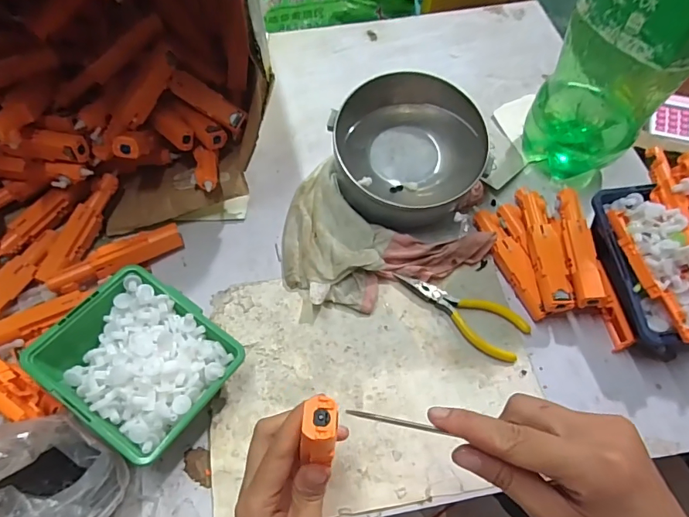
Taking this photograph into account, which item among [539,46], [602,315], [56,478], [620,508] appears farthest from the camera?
[539,46]

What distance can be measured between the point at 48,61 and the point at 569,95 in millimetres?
516

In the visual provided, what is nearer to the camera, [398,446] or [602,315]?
[398,446]

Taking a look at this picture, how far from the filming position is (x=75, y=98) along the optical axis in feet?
1.365

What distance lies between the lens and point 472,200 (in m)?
0.466

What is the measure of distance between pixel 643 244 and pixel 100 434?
437 millimetres

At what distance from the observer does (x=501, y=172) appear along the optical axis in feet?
1.571

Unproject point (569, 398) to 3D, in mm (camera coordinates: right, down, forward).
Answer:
(188, 118, 369)

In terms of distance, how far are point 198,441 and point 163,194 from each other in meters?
0.245

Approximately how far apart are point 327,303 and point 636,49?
318mm

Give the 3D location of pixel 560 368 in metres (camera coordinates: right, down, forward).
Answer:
(0.187, 0.097, 0.384)

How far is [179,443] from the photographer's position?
0.338m

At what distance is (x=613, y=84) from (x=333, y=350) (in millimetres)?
393

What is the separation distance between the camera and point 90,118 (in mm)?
404

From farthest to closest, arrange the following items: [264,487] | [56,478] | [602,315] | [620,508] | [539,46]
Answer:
[539,46]
[602,315]
[56,478]
[264,487]
[620,508]

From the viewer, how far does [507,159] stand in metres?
0.493

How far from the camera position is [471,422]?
21.7cm

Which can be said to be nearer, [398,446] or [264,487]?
[264,487]

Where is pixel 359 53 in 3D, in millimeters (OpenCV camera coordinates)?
(18, -263, 596)

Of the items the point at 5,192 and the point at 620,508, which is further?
the point at 5,192

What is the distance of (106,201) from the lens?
1.426ft

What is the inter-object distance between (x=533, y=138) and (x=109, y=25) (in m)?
0.438

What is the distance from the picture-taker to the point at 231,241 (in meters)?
0.446
